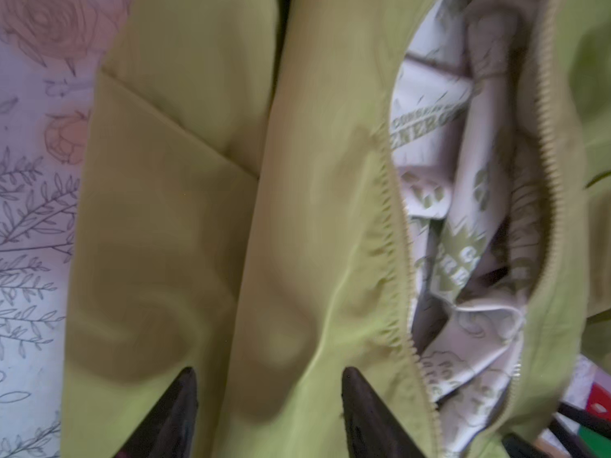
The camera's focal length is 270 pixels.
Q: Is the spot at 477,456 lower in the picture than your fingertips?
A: yes
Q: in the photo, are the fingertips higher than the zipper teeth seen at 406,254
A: no
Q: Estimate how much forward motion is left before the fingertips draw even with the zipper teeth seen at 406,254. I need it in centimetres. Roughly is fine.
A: 5 centimetres
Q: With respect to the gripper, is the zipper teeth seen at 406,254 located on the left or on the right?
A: right
